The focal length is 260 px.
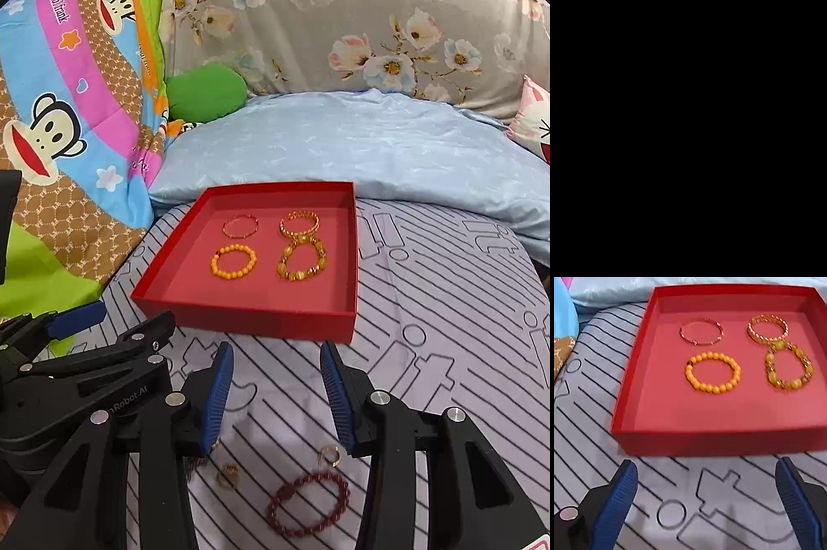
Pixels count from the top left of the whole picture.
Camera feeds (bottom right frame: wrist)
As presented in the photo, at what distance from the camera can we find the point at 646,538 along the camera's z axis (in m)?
0.198

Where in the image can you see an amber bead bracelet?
(789, 369)

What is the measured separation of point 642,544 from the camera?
19.5 centimetres

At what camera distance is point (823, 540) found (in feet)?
0.215

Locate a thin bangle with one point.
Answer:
(702, 331)

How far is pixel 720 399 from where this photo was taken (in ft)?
0.892

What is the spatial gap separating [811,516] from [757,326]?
0.312m

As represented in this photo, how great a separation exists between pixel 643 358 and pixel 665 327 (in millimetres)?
84

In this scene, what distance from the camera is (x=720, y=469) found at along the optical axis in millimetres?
230

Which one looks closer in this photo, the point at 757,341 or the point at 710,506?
the point at 710,506

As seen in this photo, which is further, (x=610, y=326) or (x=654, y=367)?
(x=610, y=326)

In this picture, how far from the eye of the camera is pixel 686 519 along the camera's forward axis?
8.12 inches

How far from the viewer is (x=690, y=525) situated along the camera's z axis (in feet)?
0.664

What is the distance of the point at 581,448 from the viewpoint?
0.252m

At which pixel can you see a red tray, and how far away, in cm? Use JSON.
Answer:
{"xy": [746, 434], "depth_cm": 19.8}

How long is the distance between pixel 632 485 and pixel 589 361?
10.30 inches

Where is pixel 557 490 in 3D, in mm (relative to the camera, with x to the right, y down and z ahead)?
(-134, 79, 226)

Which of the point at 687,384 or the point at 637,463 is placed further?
the point at 687,384

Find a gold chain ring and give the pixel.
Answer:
[767,327]

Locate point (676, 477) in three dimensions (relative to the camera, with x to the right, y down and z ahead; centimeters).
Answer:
(-1.3, 5.9, 22.9)

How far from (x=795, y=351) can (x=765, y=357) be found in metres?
0.042

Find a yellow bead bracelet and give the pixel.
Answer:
[713, 372]
